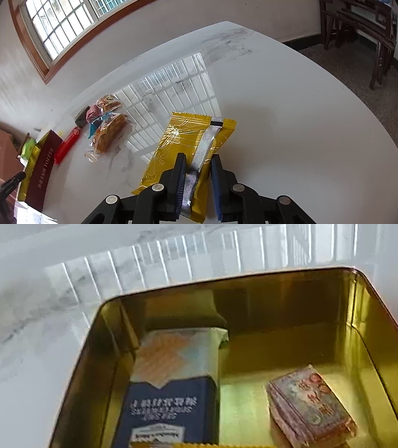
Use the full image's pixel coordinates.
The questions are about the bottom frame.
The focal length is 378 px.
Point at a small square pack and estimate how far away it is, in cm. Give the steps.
Position in the image: (312, 410)
Opposite edges: (280, 431), (333, 394)
Span in the image = √((333 − 280)² + (431 − 394)²) = 65 px
Actual span ≈ 3.4 cm
Distance = focal length × actual span / span in the image = 378 × 3.4 / 65 = 19.8 cm
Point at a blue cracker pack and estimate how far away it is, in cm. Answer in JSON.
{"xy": [171, 394], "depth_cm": 21.3}
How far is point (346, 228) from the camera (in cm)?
39.1
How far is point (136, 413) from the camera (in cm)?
20.7
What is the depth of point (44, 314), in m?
0.343
